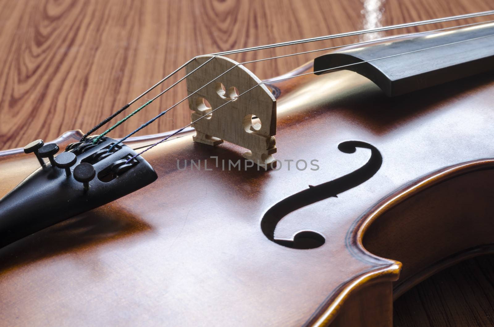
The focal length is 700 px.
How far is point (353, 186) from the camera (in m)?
0.237
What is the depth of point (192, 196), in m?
0.229
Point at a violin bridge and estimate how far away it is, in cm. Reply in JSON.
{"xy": [234, 114], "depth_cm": 24.5}
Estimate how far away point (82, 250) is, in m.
0.207
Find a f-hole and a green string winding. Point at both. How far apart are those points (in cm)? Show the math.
F-hole: pixel (319, 196), depth ≈ 23.3 cm
Green string winding: pixel (120, 122), depth ≈ 23.5 cm
Offset in the image plane ≈ 7.1 cm
Depth offset = 23.5 - 23.3 = 0.2 cm
Straight-line distance = sqrt(offset in the image plane^2 + depth offset^2) = sqrt(7.1^2 + 0.2^2) = 7.1 cm
